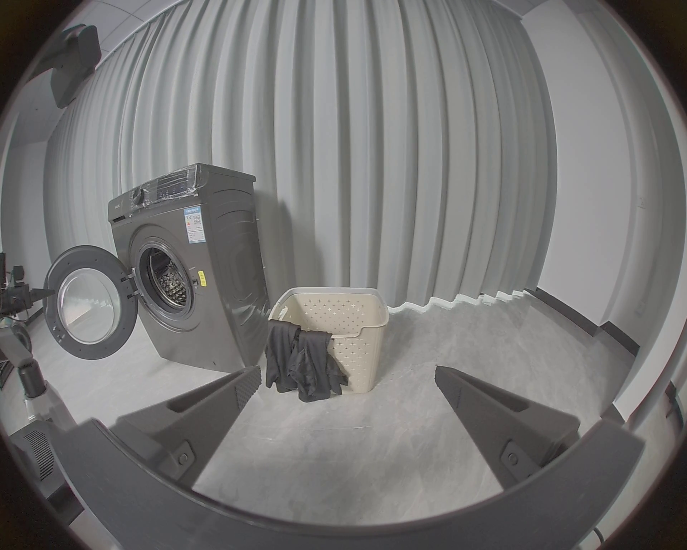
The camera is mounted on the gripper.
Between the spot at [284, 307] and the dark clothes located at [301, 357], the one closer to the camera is the dark clothes located at [301, 357].
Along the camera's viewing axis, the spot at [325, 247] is 109 centimeters out.
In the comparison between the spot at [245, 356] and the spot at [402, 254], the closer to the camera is the spot at [245, 356].
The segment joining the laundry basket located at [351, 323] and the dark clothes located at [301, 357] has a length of 33 centimeters.
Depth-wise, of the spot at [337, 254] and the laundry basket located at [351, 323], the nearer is the laundry basket located at [351, 323].
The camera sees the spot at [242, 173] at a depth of 66 centimeters.
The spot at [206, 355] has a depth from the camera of 67 centimeters.
